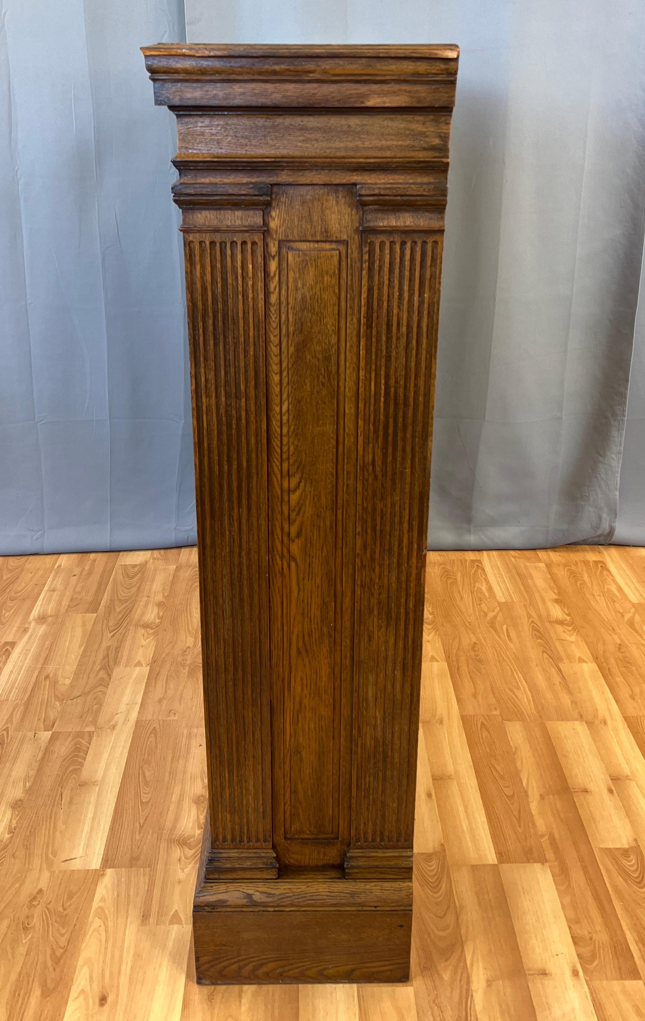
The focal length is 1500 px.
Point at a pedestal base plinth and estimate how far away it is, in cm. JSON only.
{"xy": [303, 932], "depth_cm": 193.0}
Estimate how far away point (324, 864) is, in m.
1.95
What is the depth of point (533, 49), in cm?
269.6
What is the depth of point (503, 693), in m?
2.57
